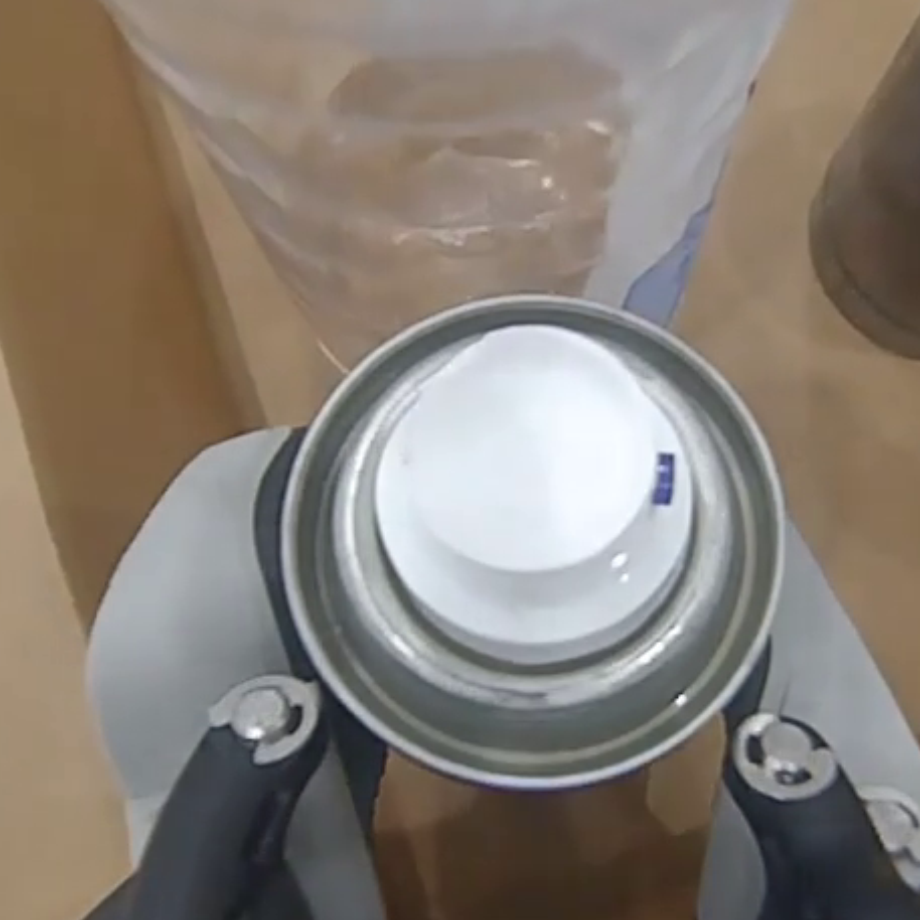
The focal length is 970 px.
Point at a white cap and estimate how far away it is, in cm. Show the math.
Pixel: (534, 476)
Endpoints: (430, 380), (642, 619)
Apparent size = √((642 − 430)² + (619 − 380)²) = 319 px
True size ≈ 2.9 cm
Depth = focal length × true size / apparent size = 970 × 2.9 / 319 = 8.8 cm
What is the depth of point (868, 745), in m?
0.098
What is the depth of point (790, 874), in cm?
8.3
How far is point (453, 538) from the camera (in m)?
0.084
